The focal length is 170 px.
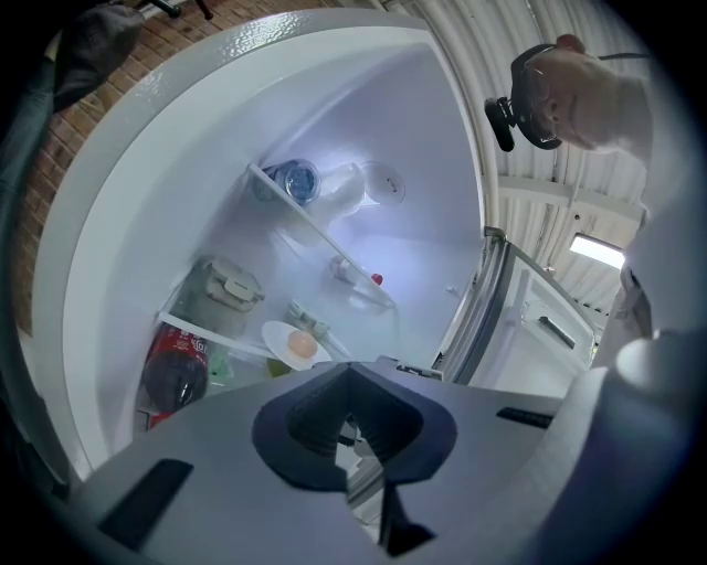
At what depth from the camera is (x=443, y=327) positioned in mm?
333

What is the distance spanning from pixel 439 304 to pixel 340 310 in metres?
0.289

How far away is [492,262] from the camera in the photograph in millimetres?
326

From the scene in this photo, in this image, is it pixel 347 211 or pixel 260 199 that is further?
pixel 347 211

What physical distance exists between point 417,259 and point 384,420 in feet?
1.430

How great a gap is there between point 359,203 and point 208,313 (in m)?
0.398

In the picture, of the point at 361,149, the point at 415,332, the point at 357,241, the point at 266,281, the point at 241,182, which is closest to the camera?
the point at 241,182

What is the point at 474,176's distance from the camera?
8.61 inches

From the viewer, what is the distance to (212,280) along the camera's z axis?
244 millimetres

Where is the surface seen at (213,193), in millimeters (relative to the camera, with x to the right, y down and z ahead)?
(-143, -93, 131)

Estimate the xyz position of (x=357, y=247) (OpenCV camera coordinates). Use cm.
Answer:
(1.9, -13.2, 61.8)

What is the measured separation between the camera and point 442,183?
270mm

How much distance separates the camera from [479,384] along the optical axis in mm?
247

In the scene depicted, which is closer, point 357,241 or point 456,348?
point 456,348

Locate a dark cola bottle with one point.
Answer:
(175, 371)

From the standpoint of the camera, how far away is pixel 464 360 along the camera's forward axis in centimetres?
27.6

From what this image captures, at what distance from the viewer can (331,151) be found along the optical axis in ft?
1.068

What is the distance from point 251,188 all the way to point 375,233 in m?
0.428
